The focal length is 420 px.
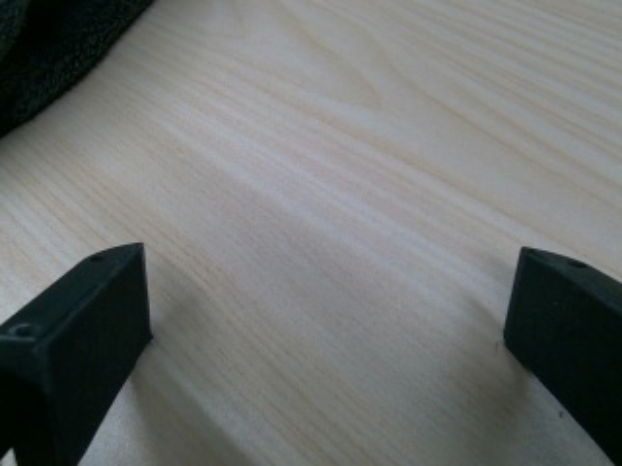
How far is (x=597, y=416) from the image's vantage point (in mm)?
69

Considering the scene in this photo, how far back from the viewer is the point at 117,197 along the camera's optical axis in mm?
114

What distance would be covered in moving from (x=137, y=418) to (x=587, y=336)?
8.7 centimetres

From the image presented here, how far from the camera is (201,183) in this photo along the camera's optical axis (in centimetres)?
11.8

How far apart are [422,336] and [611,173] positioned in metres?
0.079

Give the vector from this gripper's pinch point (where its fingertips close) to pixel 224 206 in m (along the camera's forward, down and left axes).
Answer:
(0.002, -0.016, 0.025)

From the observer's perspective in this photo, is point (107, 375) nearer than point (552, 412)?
Yes

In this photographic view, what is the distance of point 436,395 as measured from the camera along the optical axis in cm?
9.5

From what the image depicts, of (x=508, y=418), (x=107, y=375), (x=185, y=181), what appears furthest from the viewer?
(x=185, y=181)

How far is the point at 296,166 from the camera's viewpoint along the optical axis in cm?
12.3

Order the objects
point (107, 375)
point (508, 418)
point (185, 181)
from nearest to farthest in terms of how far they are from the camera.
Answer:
point (107, 375) → point (508, 418) → point (185, 181)

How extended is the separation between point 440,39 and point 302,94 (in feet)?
0.187

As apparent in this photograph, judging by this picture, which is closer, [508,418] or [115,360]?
[115,360]

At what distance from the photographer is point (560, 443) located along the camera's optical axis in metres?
0.092

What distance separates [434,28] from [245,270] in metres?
0.116

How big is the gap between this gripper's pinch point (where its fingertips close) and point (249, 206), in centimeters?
2.4

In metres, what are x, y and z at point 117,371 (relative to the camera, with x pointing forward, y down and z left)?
(0.072, 0.024, 0.034)

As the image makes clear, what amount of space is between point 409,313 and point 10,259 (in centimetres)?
10.2

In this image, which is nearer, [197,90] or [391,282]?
[391,282]

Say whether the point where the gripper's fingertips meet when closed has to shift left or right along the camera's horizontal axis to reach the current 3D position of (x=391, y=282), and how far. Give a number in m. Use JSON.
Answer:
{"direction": "right", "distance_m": 0.018}

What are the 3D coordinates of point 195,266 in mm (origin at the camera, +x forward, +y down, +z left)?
(105, 9, 29)

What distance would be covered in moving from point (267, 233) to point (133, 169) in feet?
0.146

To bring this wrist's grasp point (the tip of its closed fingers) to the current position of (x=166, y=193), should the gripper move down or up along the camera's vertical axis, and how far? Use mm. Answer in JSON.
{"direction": "up", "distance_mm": 20}

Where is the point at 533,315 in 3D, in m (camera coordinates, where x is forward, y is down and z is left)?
(0.083, 0.016, -0.042)

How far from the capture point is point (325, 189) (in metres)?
0.119

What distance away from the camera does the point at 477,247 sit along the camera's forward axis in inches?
4.47

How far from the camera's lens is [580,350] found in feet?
0.237
